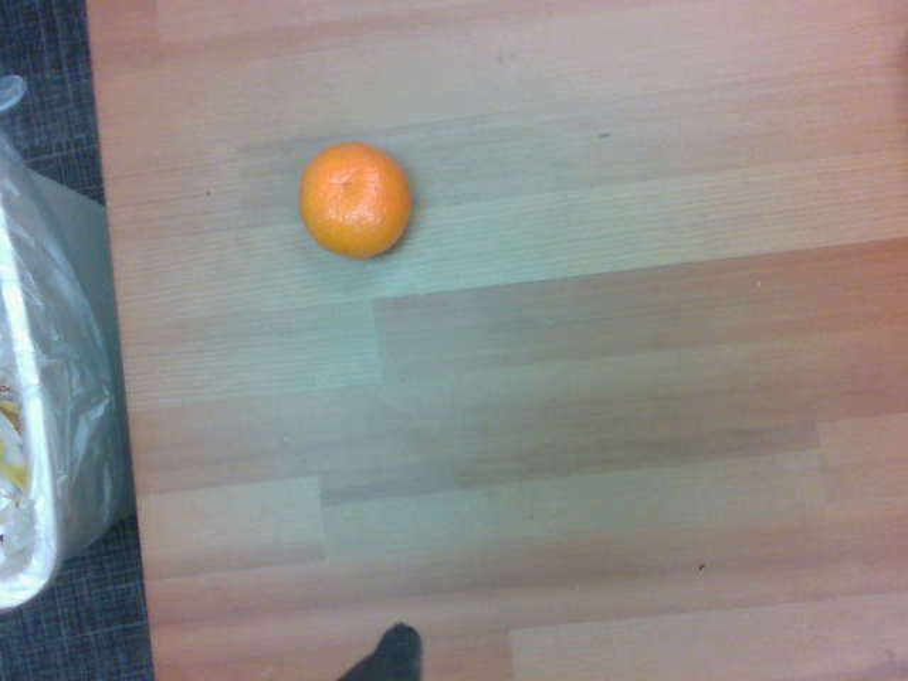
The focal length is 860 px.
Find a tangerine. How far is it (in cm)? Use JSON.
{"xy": [356, 202], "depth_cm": 39.0}
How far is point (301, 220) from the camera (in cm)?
42.9
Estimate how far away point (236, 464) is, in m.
0.424
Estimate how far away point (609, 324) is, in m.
0.423
